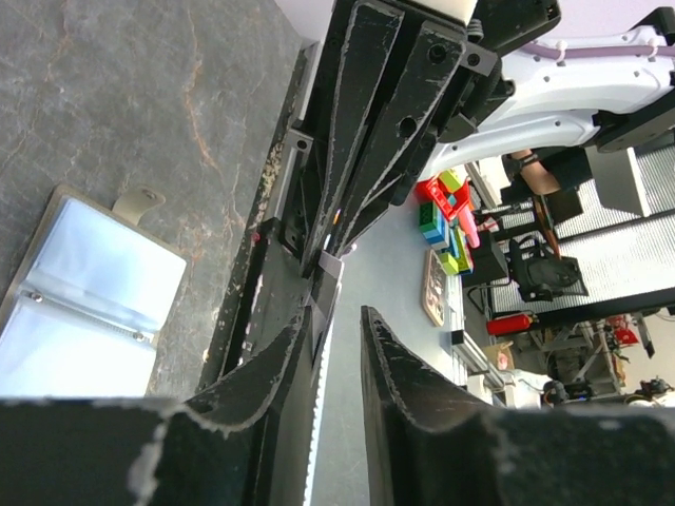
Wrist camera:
[INFO] farther from camera (point (628, 205) vs point (358, 65)): point (628, 205)
[INFO] sensor-to-point (246, 249) distance: 46.1 centimeters
[INFO] depth at point (69, 359): 27.3 centimeters
[INFO] farther from lens, point (579, 268) or point (92, 156): point (579, 268)
[INFO] point (69, 359) to point (205, 370) dist: 12.7 centimeters
[INFO] Distance (point (92, 156), point (628, 205)): 107.1 centimeters
[INFO] straight-line distance point (246, 249) to point (579, 268): 375.3 centimeters
